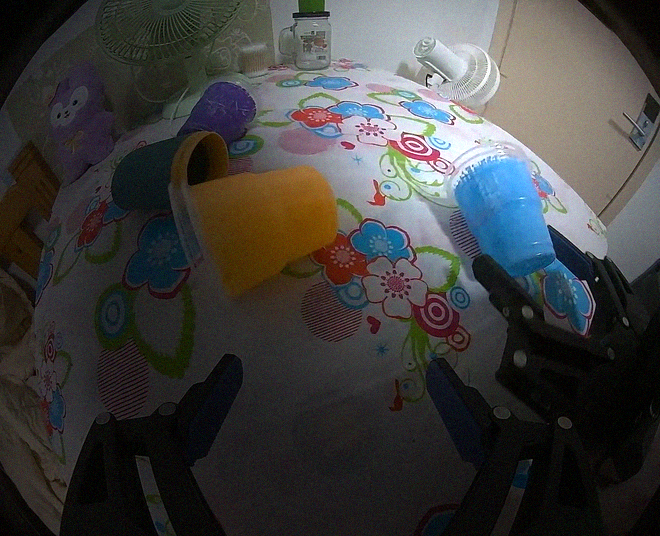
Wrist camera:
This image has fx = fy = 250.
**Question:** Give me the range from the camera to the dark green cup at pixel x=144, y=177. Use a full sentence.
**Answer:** The z-distance from the camera to the dark green cup at pixel x=144, y=177 is 15 cm.

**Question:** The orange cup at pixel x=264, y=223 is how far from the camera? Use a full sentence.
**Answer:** From the lens, the orange cup at pixel x=264, y=223 is about 11 cm away.

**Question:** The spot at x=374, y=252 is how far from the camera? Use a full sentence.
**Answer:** The spot at x=374, y=252 is at a depth of 17 cm.

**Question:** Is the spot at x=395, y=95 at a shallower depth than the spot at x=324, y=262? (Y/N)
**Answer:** N

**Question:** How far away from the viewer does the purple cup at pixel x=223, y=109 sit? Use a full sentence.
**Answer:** From the viewpoint of this photo, the purple cup at pixel x=223, y=109 is 18 cm away.

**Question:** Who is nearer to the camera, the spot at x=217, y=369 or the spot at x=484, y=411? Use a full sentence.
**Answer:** For the spot at x=217, y=369 versus the spot at x=484, y=411, closer to the camera is the spot at x=484, y=411.

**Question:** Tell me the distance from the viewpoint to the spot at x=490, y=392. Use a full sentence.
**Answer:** Measured from the camera, the spot at x=490, y=392 is 12 cm away.

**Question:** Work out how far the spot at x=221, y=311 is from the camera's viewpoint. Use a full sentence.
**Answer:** The picture puts the spot at x=221, y=311 at a depth of 15 cm.

